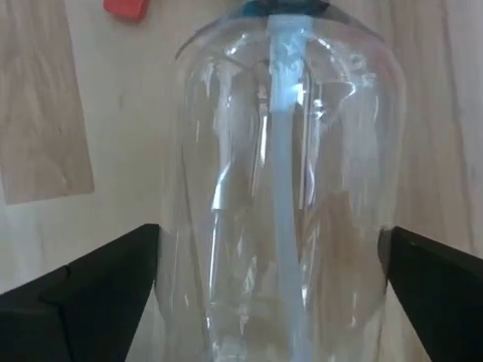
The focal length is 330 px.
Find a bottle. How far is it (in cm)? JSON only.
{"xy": [265, 185], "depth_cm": 12.3}
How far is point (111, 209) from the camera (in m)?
0.153
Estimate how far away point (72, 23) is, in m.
0.147
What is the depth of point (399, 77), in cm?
13.3
